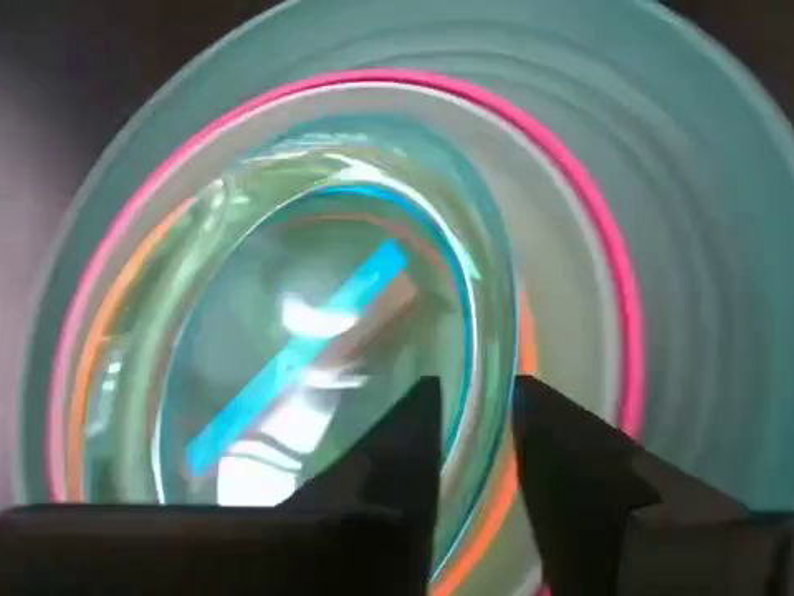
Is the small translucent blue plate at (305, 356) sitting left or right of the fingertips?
left
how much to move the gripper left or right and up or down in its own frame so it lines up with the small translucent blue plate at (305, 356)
5.0 centimeters to the left; 2.2 centimeters down
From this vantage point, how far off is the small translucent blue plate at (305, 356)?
around 17.8 centimeters
